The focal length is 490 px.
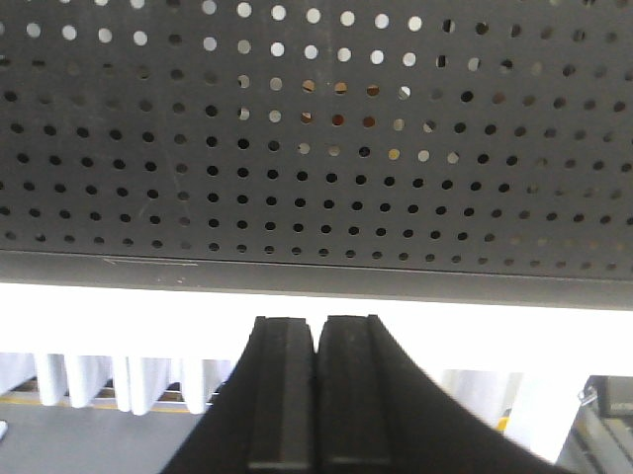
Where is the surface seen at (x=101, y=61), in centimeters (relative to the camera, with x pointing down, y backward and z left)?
(-7.6, -23.5, 10.2)

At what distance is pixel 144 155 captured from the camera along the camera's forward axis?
0.256 m

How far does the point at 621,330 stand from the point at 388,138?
0.196 metres

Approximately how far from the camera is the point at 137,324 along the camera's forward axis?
0.939 feet

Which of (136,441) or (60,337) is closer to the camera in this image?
(60,337)

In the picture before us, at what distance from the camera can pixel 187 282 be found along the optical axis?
29.4cm

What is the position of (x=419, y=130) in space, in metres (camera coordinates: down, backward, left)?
(-0.047, -0.254, -0.054)

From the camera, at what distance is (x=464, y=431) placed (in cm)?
7.1

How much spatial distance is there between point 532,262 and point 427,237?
2.65 inches

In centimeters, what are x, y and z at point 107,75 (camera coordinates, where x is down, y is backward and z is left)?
(-7.0, -23.8, 10.0)

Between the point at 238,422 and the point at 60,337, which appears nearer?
the point at 238,422

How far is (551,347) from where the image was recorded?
0.301 meters

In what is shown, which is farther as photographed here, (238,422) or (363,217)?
(363,217)

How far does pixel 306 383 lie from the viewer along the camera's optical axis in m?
0.087

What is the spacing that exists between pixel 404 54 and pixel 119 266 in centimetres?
19.6

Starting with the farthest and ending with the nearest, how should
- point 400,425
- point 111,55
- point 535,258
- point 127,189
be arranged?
point 535,258 → point 127,189 → point 111,55 → point 400,425

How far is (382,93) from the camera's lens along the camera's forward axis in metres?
0.245

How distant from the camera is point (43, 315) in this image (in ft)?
0.932

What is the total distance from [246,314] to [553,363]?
18.7 centimetres

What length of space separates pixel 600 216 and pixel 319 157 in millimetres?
165

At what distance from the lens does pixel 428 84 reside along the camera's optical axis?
0.800ft

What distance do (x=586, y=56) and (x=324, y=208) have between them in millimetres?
150

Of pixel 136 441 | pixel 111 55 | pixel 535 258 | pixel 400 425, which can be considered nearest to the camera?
pixel 400 425
